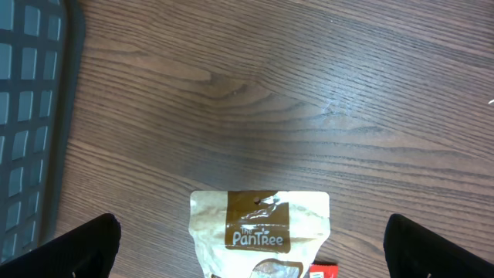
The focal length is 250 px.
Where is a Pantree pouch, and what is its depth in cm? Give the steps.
Location: (259, 230)
Edge pixels: (191, 234), (329, 234)
Apparent size = 329 - 191 = 138 px
True size ≈ 15.4 cm
Depth = focal length * true size / apparent size = 250 * 15.4 / 138 = 27.9 cm
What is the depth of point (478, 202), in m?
0.263
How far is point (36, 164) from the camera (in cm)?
24.7
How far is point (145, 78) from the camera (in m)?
0.276
